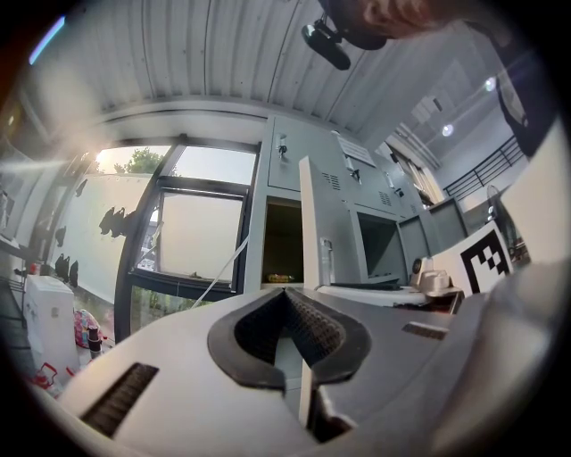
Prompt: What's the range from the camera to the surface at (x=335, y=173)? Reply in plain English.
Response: The scene depth at the surface at (x=335, y=173) is 0.453 m.

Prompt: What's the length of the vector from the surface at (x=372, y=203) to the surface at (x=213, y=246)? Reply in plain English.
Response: The segment joining the surface at (x=372, y=203) and the surface at (x=213, y=246) has a length of 1.157 m.

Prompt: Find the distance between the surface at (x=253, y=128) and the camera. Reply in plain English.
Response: The surface at (x=253, y=128) sits 1.210 m from the camera.

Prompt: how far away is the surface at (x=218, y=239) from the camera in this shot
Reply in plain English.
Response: The z-distance from the camera to the surface at (x=218, y=239) is 1.095 m.

